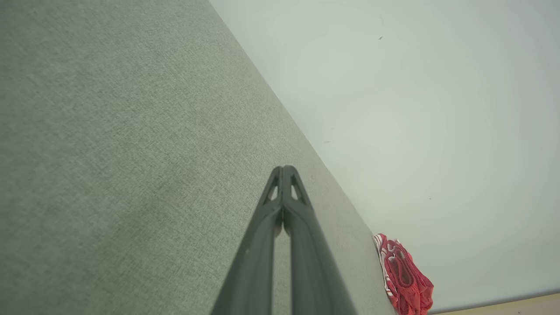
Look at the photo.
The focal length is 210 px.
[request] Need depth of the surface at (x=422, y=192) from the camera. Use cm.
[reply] 73.9 centimetres
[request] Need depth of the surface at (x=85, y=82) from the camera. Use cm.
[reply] 14.3 centimetres
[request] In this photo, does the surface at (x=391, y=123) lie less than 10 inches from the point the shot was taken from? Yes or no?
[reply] no
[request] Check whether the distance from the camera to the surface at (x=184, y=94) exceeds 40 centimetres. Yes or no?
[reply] no
